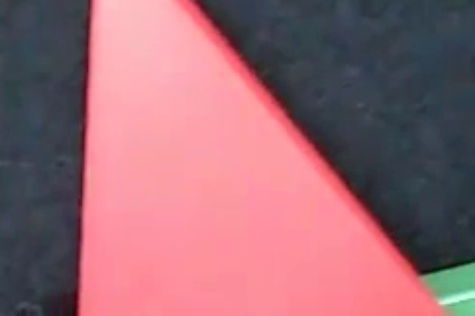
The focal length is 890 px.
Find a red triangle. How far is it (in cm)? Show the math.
Location: (209, 291)
Endpoints: (80, 245), (408, 259)
Span in the image = sqrt((408 - 80)^2 + (259 - 245)^2) = 328 px
Actual span: about 4.2 cm
Depth = focal length * actual span / span in the image = 890 * 4.2 / 328 = 11.4 cm
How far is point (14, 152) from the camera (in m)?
0.114
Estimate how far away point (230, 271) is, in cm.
11.4
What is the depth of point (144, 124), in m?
0.107
